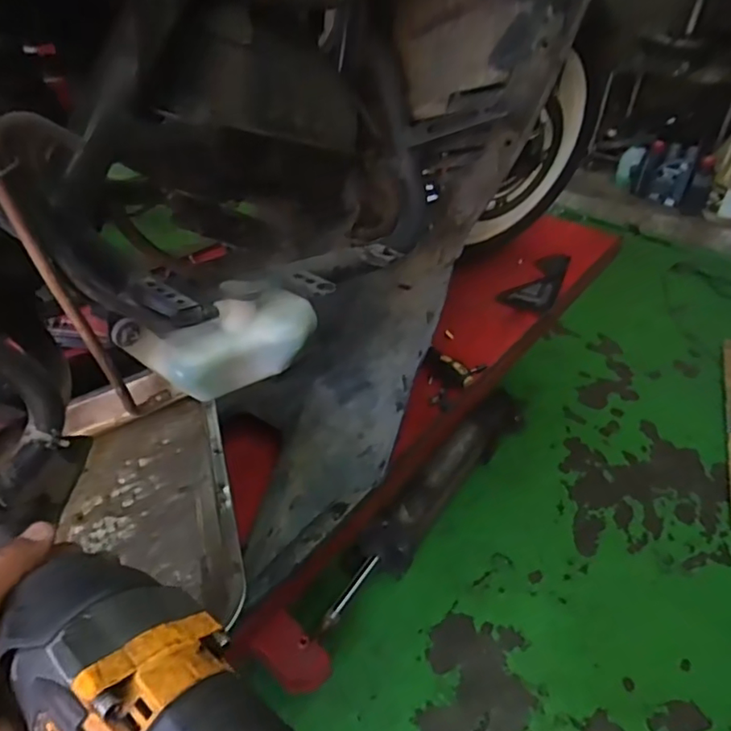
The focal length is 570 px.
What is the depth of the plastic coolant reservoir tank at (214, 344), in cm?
44.2
